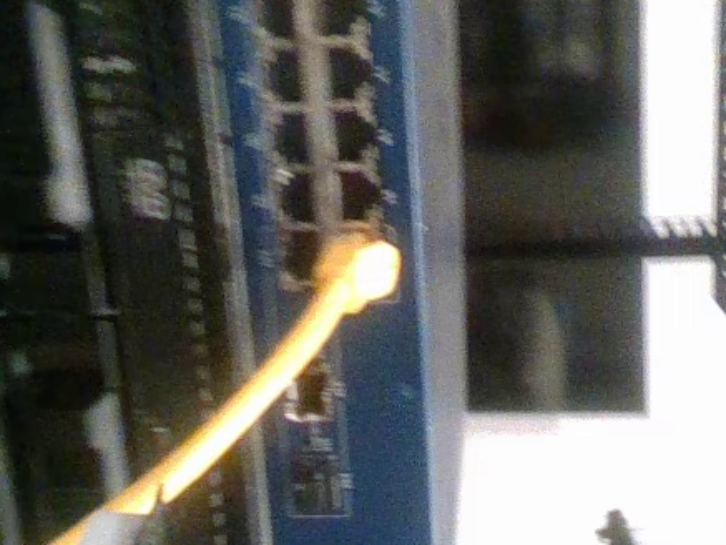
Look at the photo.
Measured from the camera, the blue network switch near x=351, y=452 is 26.0 centimeters away.
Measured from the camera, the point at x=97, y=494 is 25.4 centimeters away.
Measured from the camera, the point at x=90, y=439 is 24.9 centimeters away.
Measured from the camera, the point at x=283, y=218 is 24.6 centimeters away.
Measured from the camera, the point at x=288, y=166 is 24.3 centimeters away.
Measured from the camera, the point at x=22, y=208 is 23.8 centimeters away.
